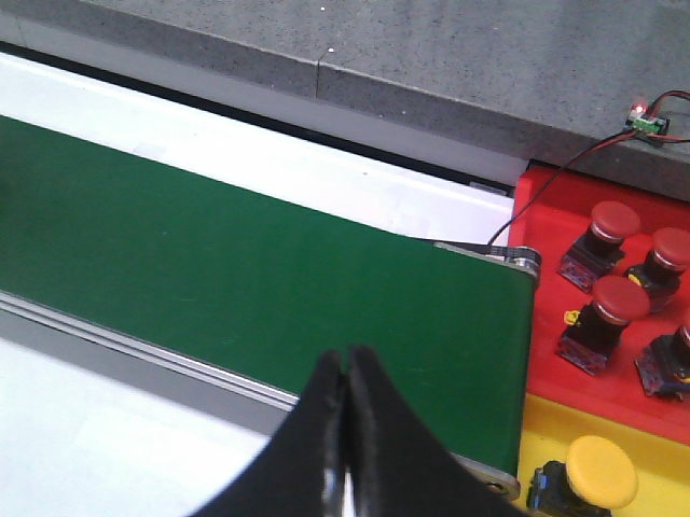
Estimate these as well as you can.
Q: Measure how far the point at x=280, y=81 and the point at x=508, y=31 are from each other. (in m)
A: Straight line: 0.257 m.
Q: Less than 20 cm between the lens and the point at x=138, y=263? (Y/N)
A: N
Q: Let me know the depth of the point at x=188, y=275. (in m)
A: Close to 0.357 m.
